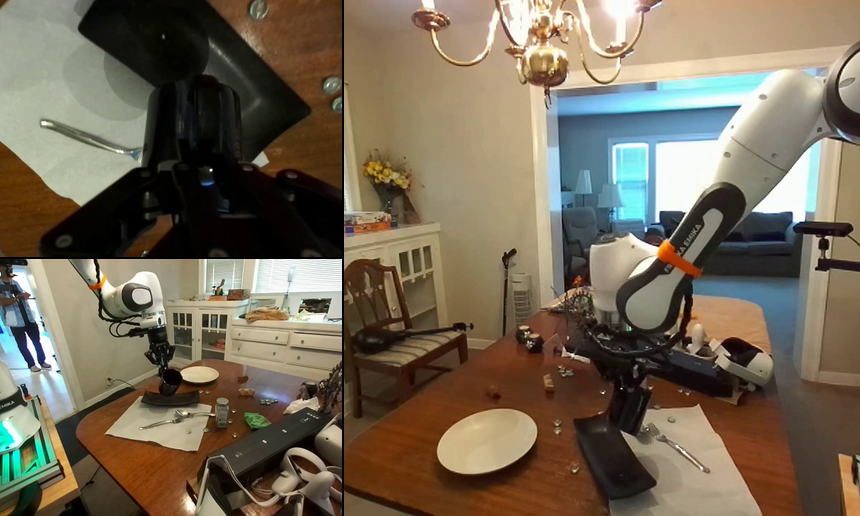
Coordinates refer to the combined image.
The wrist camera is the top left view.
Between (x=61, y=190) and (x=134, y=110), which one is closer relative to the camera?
(x=134, y=110)

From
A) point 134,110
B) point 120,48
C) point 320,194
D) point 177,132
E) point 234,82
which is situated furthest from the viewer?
point 134,110

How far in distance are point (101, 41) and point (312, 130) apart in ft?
0.98

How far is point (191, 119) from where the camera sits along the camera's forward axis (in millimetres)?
160

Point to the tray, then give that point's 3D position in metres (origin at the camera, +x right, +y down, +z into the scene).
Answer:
(264,100), at (0.105, -0.032, 0.305)

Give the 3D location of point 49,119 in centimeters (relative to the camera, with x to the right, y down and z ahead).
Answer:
(-15.8, -1.1, 33.0)

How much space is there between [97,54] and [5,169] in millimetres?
223

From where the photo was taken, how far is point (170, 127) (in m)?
0.16

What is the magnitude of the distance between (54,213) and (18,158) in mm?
112

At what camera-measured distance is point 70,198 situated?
0.40 m

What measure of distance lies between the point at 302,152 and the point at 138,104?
0.24 metres

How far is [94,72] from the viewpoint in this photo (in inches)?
11.96

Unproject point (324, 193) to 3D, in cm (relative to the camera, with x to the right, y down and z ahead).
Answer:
(6.3, 2.6, 11.2)

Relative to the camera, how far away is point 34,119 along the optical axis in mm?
327

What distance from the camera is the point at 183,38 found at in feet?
0.90

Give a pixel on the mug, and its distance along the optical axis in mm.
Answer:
(168, 118), 166 mm

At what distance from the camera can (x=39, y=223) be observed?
0.42m

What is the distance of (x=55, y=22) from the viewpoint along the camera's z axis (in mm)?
273

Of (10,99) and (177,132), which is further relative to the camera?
(10,99)
